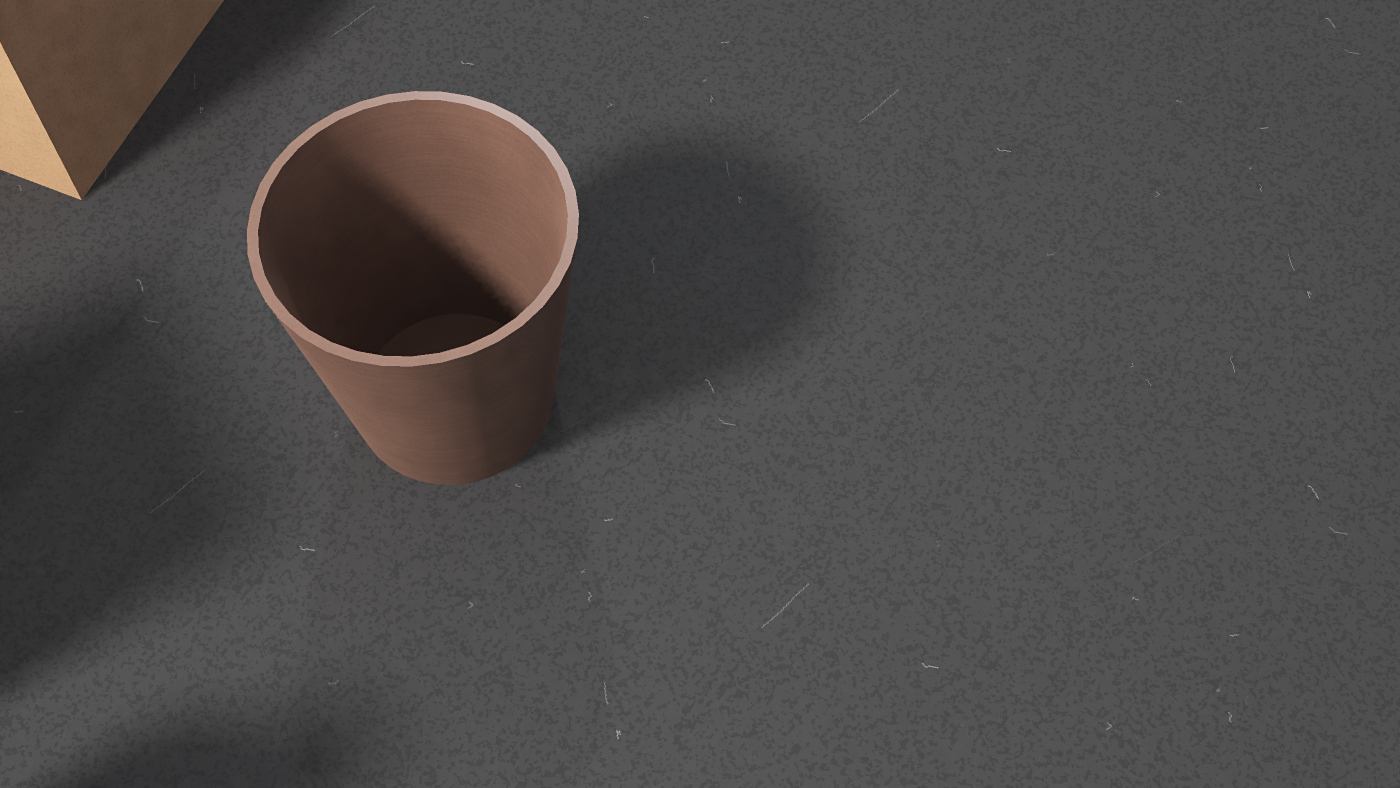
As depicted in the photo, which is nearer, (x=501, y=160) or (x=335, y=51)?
(x=501, y=160)

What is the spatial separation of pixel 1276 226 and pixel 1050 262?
79mm

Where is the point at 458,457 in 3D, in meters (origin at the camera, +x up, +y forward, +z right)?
(-0.019, 0.533, -0.072)

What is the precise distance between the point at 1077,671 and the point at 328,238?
25.5 centimetres

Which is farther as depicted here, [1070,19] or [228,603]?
[1070,19]

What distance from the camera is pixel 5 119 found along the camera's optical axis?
0.578m

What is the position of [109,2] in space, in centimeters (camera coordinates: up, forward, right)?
(12.7, 58.1, -19.2)

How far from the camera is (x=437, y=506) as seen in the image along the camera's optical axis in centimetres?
55.3

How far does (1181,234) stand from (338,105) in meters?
0.293

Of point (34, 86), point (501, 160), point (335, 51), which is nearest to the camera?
point (501, 160)

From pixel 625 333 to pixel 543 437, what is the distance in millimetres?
46

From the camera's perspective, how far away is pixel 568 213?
48.7 cm

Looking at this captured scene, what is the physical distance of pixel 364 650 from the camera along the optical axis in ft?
1.740

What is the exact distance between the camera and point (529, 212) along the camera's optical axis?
1.720 ft

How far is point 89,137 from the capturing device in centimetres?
59.8

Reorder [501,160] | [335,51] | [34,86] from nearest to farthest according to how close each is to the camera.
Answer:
[501,160], [34,86], [335,51]

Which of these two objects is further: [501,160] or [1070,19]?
[1070,19]

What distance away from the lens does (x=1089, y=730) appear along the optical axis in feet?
1.705

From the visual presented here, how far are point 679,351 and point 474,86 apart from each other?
0.130m

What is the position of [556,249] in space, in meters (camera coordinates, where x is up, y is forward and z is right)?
(0.041, 0.514, -0.041)

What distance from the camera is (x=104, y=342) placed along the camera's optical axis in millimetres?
580

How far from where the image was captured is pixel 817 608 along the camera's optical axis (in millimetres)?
537

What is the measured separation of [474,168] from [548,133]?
0.101 metres
